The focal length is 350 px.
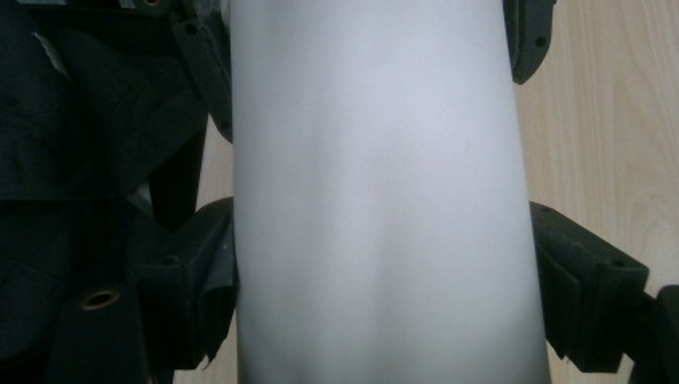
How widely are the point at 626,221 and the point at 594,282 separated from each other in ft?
0.599

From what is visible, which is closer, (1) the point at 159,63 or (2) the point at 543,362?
(2) the point at 543,362

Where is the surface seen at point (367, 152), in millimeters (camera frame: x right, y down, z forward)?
(5, -7, 64)

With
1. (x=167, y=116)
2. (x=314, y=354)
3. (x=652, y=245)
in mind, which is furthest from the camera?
(x=167, y=116)

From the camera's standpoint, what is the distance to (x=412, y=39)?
6.6 cm

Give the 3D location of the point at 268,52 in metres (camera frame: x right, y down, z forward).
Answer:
(-0.014, -0.029, 0.071)

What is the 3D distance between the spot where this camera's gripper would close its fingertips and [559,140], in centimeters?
15.6

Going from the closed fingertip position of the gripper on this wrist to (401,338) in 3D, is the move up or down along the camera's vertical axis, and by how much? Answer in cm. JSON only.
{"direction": "down", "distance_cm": 1.9}

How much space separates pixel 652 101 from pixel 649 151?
0.034 metres

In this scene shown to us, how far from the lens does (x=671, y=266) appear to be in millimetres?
199

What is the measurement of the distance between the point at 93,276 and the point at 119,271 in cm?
1.4

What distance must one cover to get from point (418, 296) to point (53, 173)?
0.219 metres

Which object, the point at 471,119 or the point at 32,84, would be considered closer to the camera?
the point at 471,119

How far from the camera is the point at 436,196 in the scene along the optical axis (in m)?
0.064

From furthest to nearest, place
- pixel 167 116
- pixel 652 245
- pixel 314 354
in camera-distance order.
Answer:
pixel 167 116
pixel 652 245
pixel 314 354

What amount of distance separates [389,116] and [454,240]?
0.084 ft

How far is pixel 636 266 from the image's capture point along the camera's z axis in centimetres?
6.2

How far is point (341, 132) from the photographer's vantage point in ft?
0.212

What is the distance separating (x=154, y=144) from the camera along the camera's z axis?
9.32 inches

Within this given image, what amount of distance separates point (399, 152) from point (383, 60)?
18 mm

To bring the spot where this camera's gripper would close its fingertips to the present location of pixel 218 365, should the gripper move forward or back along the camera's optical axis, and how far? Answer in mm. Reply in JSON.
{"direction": "forward", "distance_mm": 41}

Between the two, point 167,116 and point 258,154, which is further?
point 167,116

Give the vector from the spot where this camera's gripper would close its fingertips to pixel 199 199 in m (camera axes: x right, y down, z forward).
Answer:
(-0.076, -0.003, 0.055)

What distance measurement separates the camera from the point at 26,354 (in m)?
0.183

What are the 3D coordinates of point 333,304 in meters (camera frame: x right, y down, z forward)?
(-0.001, 0.020, 0.061)

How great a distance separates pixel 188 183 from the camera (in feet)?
0.801

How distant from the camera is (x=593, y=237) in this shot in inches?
2.83
